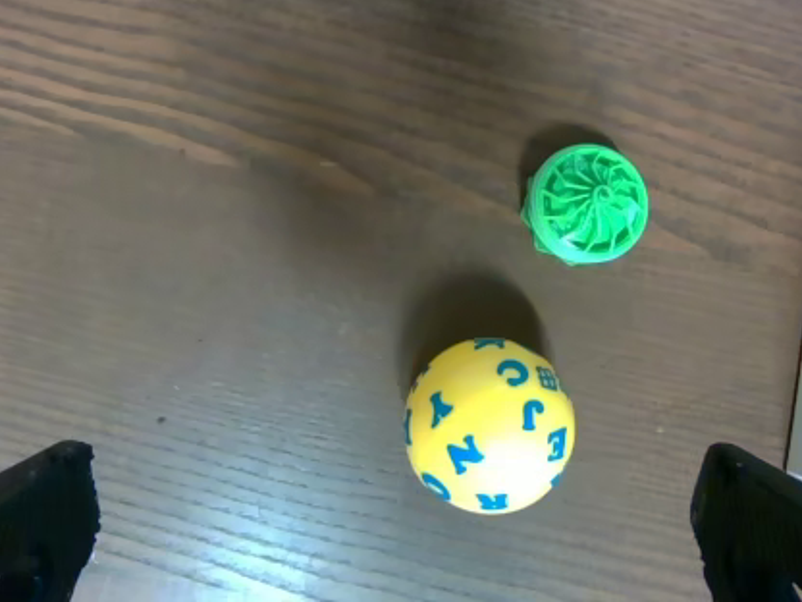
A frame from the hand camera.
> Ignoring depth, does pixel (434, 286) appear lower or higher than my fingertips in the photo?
Higher.
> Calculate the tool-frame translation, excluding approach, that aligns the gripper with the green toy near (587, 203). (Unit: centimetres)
right 8.5, then down 2.4
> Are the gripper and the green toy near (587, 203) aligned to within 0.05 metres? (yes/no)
No.
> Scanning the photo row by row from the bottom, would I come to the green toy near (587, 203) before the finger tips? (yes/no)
No.
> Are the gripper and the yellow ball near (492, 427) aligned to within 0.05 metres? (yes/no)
No.
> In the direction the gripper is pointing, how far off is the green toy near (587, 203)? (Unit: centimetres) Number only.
17.6
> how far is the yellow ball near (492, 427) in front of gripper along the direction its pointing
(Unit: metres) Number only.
0.098
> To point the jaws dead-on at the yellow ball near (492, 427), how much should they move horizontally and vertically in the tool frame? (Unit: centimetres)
right 3.7, then down 7.7
